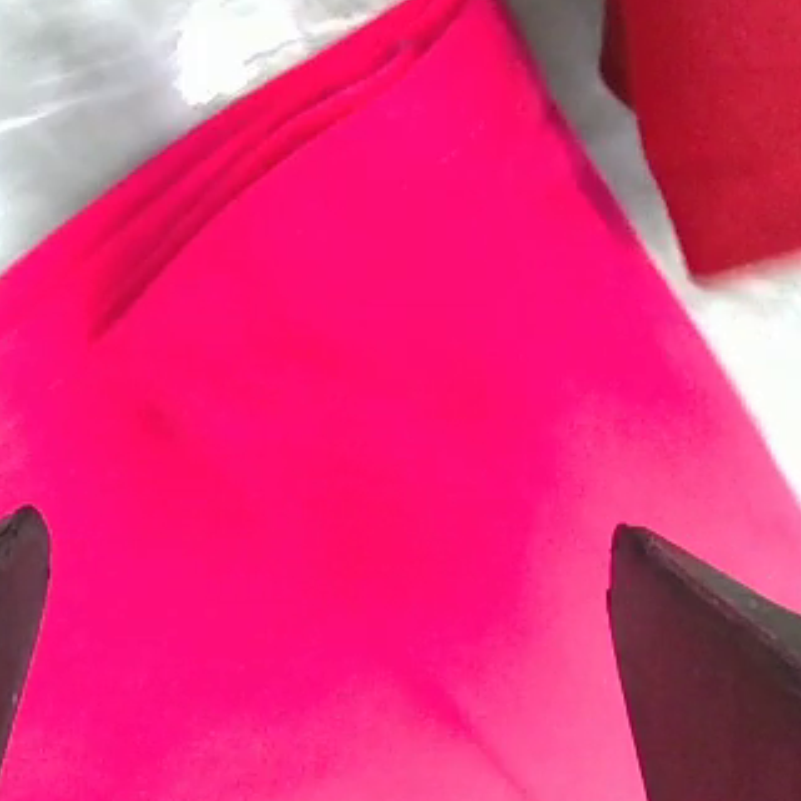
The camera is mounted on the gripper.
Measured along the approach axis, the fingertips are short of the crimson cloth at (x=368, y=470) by 2.2 in.
